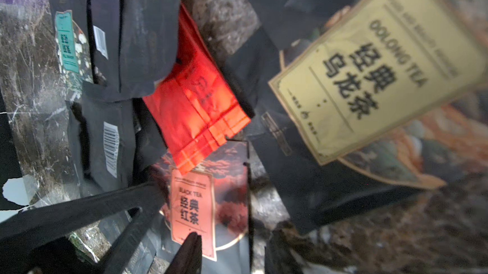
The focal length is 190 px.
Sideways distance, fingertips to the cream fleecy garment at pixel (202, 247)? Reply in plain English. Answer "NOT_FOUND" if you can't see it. NOT_FOUND
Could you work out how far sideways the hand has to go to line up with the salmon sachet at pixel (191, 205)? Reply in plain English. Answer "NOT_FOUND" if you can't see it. Estimate: 27mm left.
